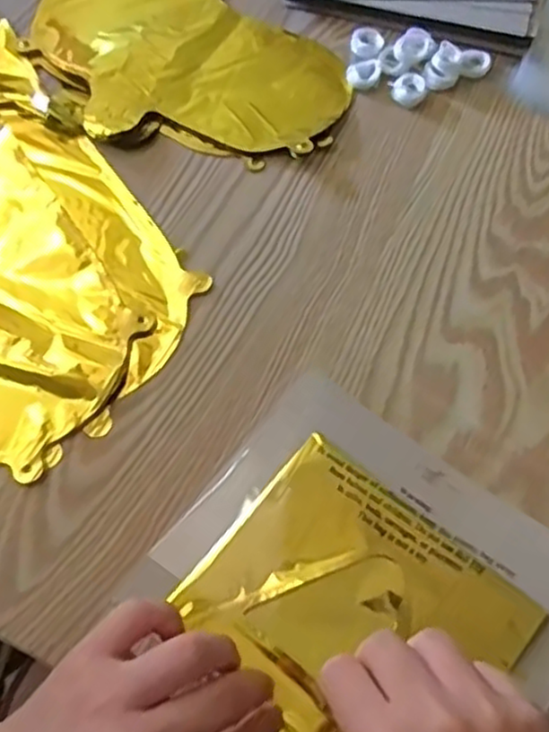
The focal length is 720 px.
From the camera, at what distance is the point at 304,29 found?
22.15 inches

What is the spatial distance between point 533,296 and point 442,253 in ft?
0.204

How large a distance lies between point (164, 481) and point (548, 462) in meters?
0.212

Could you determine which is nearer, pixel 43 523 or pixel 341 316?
pixel 43 523

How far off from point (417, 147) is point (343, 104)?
0.065 meters

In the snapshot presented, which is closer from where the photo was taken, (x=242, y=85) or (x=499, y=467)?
(x=499, y=467)

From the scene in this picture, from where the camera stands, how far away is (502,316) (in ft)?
1.437

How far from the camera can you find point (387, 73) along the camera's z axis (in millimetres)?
525

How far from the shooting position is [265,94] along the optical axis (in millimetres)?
517

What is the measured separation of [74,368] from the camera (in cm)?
41.9

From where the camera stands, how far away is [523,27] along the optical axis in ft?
1.780

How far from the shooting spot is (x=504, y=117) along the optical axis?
0.513m

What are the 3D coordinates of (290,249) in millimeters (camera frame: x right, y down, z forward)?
(10, -76, 462)

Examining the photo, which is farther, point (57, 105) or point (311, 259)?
point (57, 105)

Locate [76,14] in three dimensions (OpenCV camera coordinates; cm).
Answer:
(-15.6, -27.7, 55.2)

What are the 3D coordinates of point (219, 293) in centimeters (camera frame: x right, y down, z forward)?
(-3.4, -4.5, 44.5)

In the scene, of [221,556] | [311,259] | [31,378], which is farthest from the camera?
[311,259]

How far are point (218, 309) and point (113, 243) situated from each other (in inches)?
3.37

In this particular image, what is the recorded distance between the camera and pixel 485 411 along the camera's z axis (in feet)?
1.345

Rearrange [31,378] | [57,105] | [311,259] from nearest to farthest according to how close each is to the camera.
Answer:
1. [31,378]
2. [311,259]
3. [57,105]

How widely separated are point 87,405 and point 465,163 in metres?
0.303

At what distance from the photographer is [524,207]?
18.79 inches

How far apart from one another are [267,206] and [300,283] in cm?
6.3
